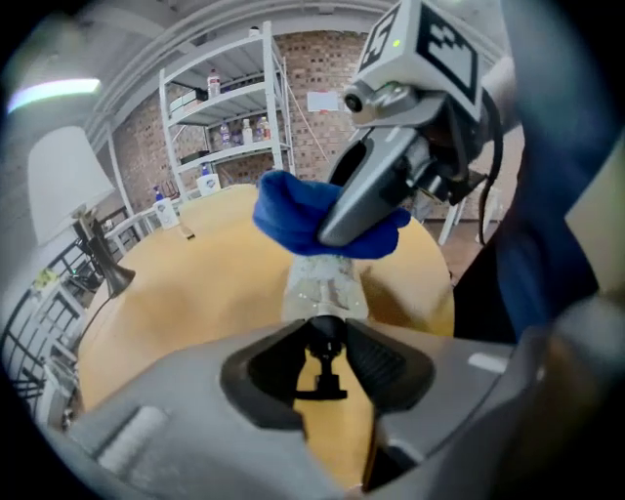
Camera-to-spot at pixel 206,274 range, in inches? 8.3 inches.
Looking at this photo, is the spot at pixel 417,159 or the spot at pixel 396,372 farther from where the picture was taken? The spot at pixel 417,159.
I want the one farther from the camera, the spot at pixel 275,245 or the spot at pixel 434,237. The spot at pixel 434,237.
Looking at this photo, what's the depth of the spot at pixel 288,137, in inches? 49.3 inches.
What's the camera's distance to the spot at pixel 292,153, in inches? 53.6 inches.
